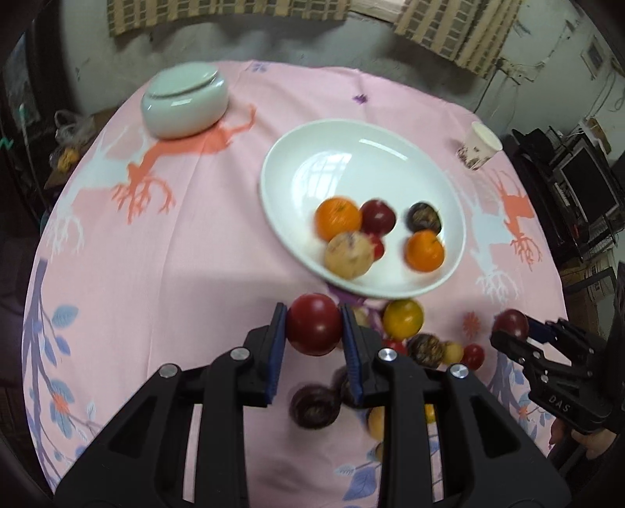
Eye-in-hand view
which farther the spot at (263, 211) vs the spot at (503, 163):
the spot at (503, 163)
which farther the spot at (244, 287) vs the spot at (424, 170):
the spot at (424, 170)
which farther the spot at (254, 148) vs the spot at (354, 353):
the spot at (254, 148)
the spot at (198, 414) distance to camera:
0.138 meters
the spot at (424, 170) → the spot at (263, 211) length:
0.236 meters
